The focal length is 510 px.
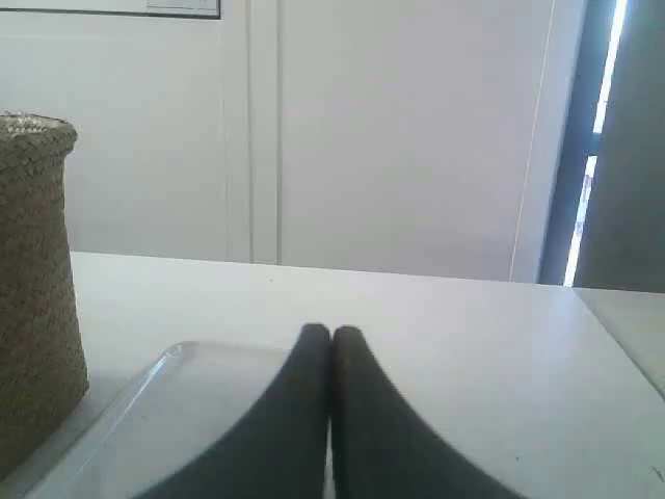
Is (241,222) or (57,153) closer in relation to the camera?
(57,153)

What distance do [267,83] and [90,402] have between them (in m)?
0.664

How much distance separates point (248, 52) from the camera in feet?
3.120

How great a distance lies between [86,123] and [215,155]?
26.4 centimetres

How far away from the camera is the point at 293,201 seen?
1.040 meters

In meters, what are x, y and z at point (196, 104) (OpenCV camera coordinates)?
(-0.260, -0.238, 0.996)

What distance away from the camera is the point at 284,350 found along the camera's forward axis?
55.4 cm

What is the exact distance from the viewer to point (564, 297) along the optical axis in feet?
2.231

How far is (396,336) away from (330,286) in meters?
0.159

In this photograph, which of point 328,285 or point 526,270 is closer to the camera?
point 328,285

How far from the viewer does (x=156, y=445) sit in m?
0.418

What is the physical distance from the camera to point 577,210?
0.993 m

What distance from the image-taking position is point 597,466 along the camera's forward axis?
0.393 meters

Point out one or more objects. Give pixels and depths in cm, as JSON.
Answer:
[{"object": "straw basket", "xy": [36, 290], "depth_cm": 36.6}, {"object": "white tray", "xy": [156, 416], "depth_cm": 45.2}]

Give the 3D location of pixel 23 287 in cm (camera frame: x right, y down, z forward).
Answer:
(-21.0, 4.1, 35.3)

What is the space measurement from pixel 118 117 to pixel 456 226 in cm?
70.4

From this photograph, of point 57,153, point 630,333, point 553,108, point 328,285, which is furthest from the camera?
point 553,108

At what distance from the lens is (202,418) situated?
17.65 inches
